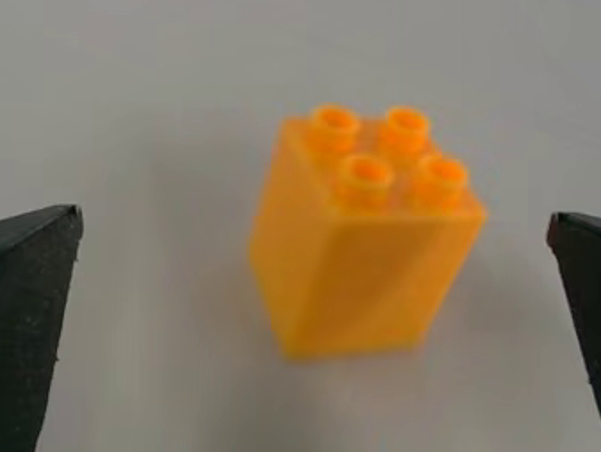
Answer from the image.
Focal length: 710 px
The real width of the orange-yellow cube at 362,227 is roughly 5.4 centimeters.
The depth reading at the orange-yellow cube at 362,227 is 14.1 centimeters.
